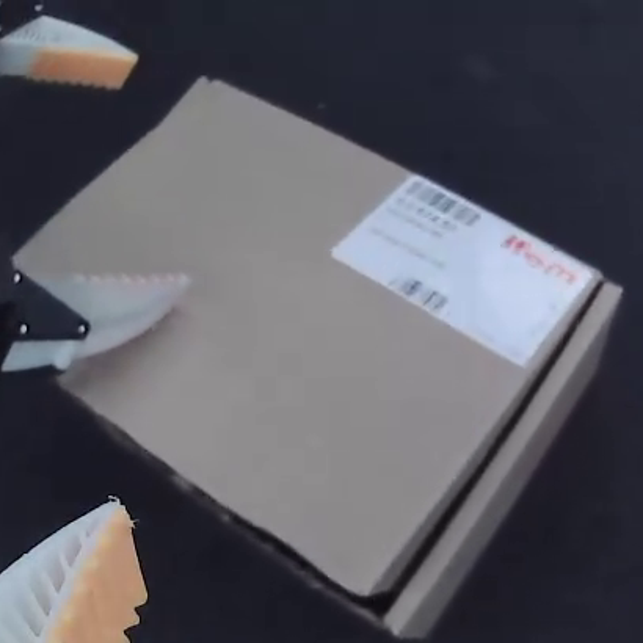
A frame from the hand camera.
In image pixels, stepping by dx = x of the white label at 468,267 minus x of the lid at 305,355 moves you which way, left or right?
right
Answer false or true: the lid at 305,355 is to the right of the white label at 468,267.
false
